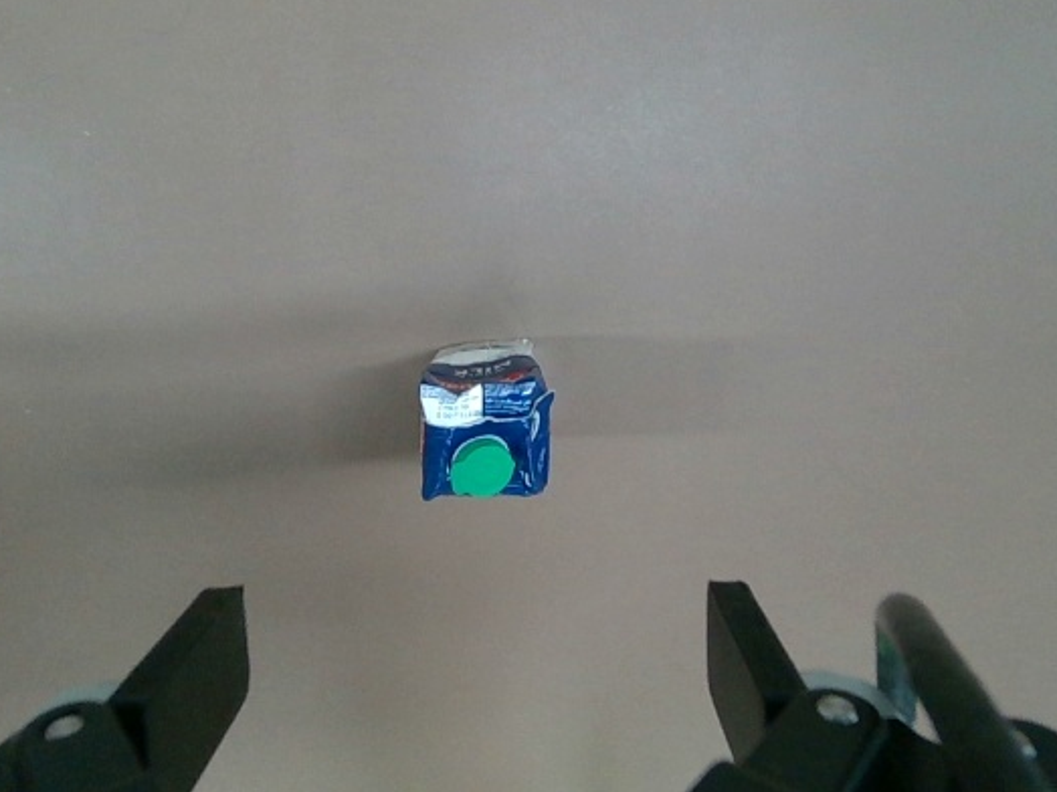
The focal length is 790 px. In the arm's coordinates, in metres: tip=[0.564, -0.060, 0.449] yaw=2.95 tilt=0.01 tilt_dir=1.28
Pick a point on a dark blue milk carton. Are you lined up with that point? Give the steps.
Dark blue milk carton: pixel (486, 394)
Going straight down, the gripper lands at: (508, 319)
Error right in the picture: about -0.009 m
Error up in the picture: about -0.015 m
Picture right, in the arm's axes = (cos(yaw), sin(yaw)) = (cos(2.95), sin(2.95)) = (-0.982, 0.190)
Picture up, in the arm's axes = (-sin(yaw), cos(yaw)) = (-0.190, -0.982)
Move = error right * picture right + error up * picture up = -0.009 * (-0.982, 0.190) + (-0.015) * (-0.190, -0.982) = (0.012, 0.013) m
New position = tip + move = (0.564, -0.060) + (0.012, 0.013) = (0.576, -0.047) m
Distance to move = sqrt(0.012^2 + 0.013^2) = 0.018 m
Lined up (within 0.02 m)? 0.018 < 0.02, so yes
